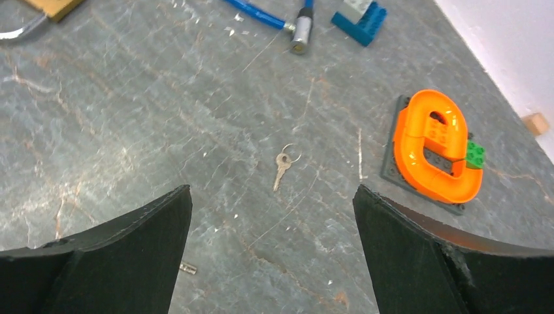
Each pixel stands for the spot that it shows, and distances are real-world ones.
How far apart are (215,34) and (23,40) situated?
0.190 m

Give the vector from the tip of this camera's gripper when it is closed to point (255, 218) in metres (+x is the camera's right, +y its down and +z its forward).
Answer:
(-0.019, 0.047, 0.145)

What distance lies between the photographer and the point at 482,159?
14.55 inches

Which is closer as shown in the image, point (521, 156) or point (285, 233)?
point (285, 233)

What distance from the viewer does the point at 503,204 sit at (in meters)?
0.403

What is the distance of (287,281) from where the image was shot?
0.287 meters

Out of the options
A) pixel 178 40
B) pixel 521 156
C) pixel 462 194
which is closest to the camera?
pixel 178 40

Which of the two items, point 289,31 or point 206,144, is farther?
point 289,31

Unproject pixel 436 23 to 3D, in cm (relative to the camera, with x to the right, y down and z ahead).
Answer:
(26.8, -22.4, 46.8)

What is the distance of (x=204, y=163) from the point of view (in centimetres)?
29.5

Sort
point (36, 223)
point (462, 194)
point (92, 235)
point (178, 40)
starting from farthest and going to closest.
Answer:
point (462, 194)
point (178, 40)
point (36, 223)
point (92, 235)

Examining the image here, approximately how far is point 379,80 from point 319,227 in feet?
0.740

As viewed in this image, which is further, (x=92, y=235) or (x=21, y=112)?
(x=21, y=112)

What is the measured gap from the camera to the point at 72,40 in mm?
289

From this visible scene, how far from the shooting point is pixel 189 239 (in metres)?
0.271

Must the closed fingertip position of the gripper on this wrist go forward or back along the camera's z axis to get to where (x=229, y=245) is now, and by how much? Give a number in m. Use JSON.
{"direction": "forward", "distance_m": 0.130}

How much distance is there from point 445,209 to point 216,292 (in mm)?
303

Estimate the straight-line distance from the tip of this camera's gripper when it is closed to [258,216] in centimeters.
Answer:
15.4

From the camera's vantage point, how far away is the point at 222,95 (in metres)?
0.321

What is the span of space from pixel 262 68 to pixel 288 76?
3.3 cm

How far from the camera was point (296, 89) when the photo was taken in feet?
1.155

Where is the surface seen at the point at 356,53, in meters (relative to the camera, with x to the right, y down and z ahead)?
(0.114, -0.147, 0.397)

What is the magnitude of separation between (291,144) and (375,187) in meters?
0.119

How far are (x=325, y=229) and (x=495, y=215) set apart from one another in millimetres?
266

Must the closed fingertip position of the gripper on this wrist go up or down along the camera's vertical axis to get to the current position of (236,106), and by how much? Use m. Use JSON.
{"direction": "up", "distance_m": 0.076}

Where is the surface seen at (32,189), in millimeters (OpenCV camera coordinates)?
(-212, 27, 245)

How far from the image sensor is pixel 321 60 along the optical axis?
1.233 ft
